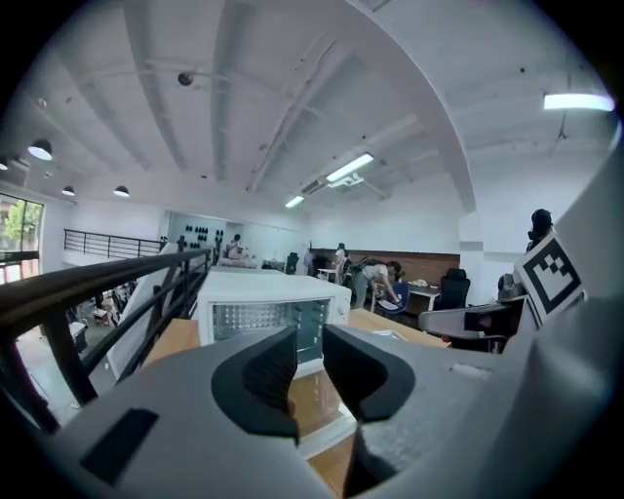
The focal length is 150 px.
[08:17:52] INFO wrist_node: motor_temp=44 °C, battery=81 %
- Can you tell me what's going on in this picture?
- A gripper with black fingers points toward a white appliance on a wooden surface, in a bright, high-ceilinged workspace with a railing on the left and people near desks in the background.
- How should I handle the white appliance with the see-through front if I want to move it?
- Unplug it and lift with both hands.
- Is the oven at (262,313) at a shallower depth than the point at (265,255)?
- yes
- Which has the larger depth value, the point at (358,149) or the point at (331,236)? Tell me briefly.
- The point at (331,236), by depth.
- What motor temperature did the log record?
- The log recorded a motor temperature of 44 °C.
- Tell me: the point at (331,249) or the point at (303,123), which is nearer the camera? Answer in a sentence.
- The closer one is the point at (303,123).
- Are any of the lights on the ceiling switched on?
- Yes, some of the ceiling lights are on.
